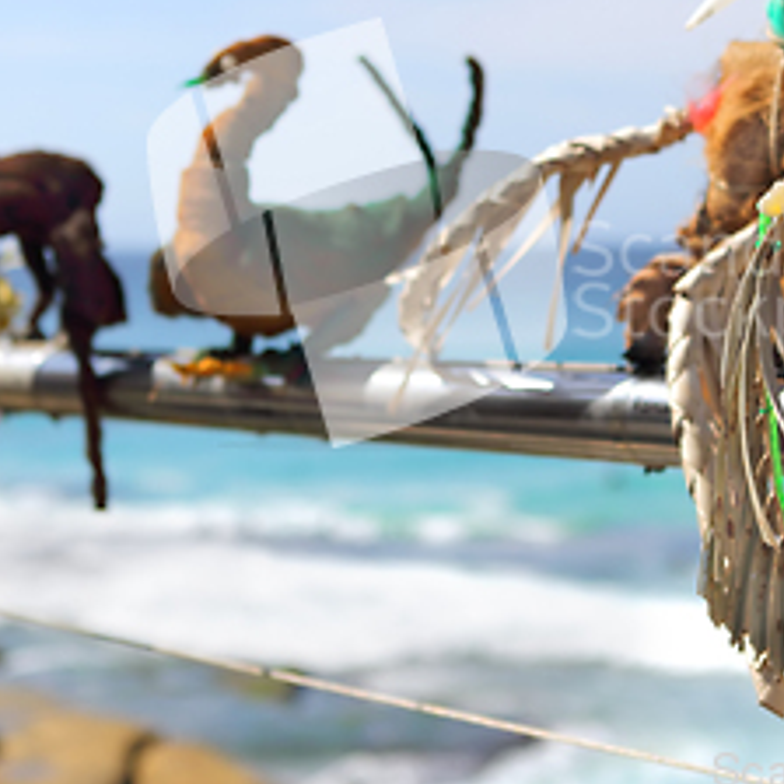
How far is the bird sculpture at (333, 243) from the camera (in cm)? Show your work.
Edge pixels: (153, 305), (481, 65)
Actual size ≈ 31.9 cm
Size in pixels = √((481 - 153)² + (305 - 65)²) = 406 px
Focal length ≈ 1300 px
Depth = focal length · actual size / size in pixels = 1300 · 31.9 / 406 = 102.1 cm
